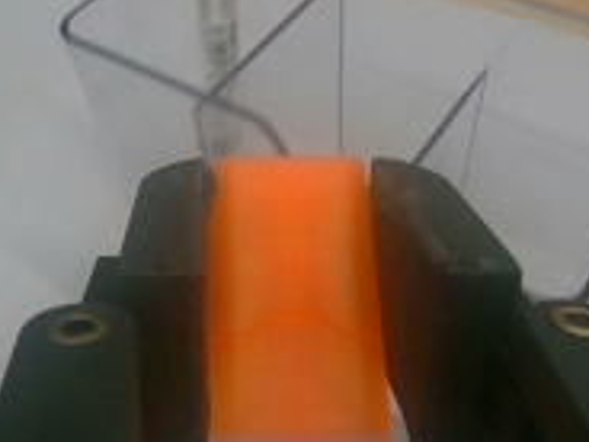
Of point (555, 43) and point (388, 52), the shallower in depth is point (555, 43).
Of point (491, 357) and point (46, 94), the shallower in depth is point (491, 357).
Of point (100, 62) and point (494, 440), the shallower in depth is point (494, 440).
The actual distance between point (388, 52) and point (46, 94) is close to 17.4 cm.
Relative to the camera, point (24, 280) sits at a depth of 23.9 cm.
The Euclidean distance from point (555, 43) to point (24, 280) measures 18.3 cm.
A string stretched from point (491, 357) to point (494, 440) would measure 1.0 cm.
